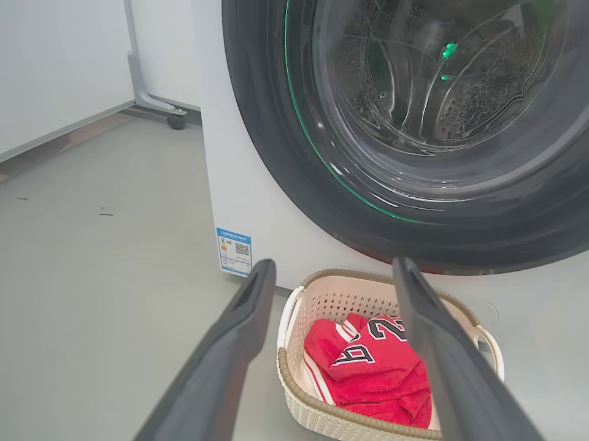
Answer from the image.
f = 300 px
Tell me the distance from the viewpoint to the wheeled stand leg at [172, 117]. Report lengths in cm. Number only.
108.2

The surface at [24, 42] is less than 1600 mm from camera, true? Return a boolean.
True

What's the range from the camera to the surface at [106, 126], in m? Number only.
0.996

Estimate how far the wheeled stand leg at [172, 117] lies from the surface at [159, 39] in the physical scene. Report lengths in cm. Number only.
24.2

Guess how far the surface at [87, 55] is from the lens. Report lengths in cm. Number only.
89.9

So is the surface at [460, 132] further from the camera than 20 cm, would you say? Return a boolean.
True

